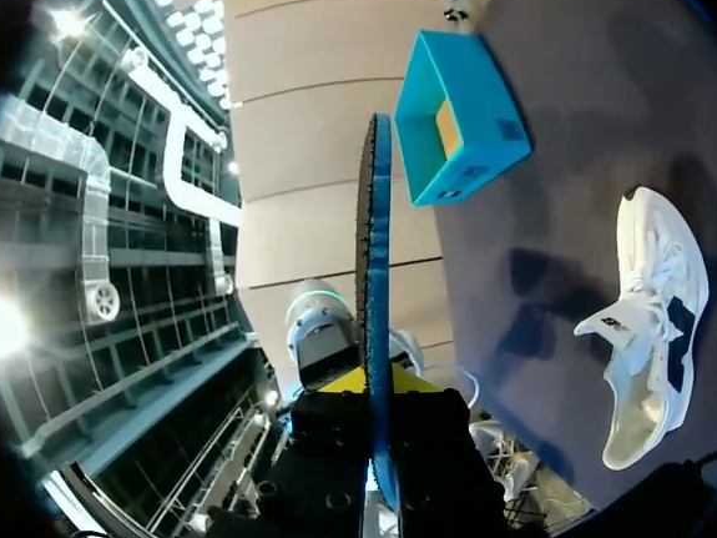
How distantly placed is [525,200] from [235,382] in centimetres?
759.0

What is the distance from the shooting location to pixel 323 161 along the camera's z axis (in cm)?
179.3

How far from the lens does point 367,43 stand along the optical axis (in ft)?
4.708

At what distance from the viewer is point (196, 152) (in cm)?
509.7

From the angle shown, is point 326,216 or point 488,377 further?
point 326,216

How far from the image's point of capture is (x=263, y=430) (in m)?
6.135

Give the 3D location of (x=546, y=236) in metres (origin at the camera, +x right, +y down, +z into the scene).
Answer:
(0.316, -0.055, 0.359)

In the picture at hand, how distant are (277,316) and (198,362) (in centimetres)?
525.0

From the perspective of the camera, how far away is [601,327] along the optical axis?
0.119 meters

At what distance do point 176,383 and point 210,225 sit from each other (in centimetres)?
385.9

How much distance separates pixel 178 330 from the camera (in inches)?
195.91

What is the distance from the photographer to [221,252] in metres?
6.140

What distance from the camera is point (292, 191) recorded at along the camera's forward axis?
1864 millimetres

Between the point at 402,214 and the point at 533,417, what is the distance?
4.895 ft

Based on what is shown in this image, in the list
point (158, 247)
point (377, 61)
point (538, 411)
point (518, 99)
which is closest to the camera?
point (518, 99)

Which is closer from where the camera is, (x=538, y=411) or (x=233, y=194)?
(x=538, y=411)

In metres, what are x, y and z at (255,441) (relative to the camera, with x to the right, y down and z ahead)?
(-2.916, 4.624, 5.613)
